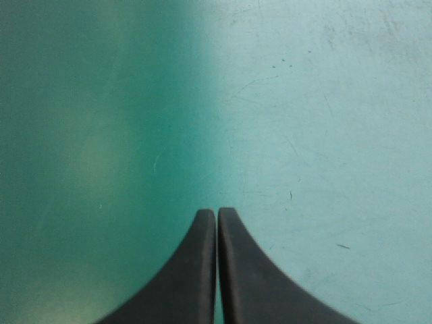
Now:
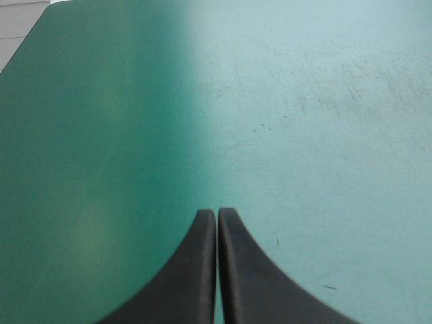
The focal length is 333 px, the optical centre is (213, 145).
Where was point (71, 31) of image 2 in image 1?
out of view
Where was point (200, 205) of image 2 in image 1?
[209, 151]
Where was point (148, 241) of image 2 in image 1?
[153, 187]
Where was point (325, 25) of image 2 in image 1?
out of view
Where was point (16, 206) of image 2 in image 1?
[10, 141]
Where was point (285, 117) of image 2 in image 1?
[309, 51]
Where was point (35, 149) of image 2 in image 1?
[26, 76]
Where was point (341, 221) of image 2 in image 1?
[362, 176]
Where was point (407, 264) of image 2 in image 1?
[428, 227]
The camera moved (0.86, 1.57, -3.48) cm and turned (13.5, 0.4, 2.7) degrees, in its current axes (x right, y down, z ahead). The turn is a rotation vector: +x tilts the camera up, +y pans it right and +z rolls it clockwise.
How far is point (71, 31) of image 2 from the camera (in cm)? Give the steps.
Match in image 1: out of view, so can't triangulate
Estimated depth ≈ 58.7 cm
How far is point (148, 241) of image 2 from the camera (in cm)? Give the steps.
Match in image 1: (153, 187)
Lens distortion: small
With the camera's turn undone = (153, 187) rotated by (-13.5, -0.4, -2.7) degrees = (151, 274)
Disparity in y = 274 − 241 = 33 px
Pixels from centre = 274 − 145 = 129 px
Depth = (focal length × move down − pixels from centre × move ahead) / disparity = (333 × 1.57 − 129 × (-3.48)) / 33 = (522.81 − (-448.92)) / 33 = 971.73 / 33 = 29.4 cm
